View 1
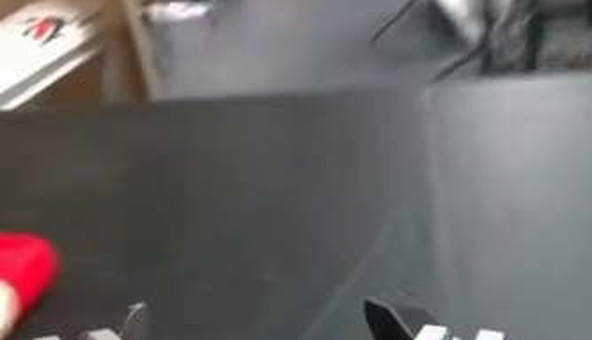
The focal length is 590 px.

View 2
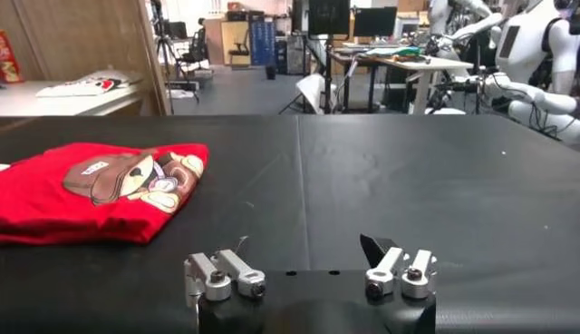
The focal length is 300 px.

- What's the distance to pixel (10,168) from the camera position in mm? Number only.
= 392
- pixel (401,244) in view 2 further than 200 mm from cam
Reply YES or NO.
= YES
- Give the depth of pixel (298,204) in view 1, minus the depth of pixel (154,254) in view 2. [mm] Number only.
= 140
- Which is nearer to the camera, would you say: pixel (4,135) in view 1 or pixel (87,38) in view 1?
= pixel (4,135) in view 1
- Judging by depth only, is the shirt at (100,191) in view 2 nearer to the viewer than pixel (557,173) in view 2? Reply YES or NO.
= YES
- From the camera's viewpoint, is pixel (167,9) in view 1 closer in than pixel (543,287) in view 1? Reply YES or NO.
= NO
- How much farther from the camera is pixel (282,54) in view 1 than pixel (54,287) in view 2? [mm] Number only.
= 3179
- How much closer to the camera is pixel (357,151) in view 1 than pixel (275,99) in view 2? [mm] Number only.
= 3827
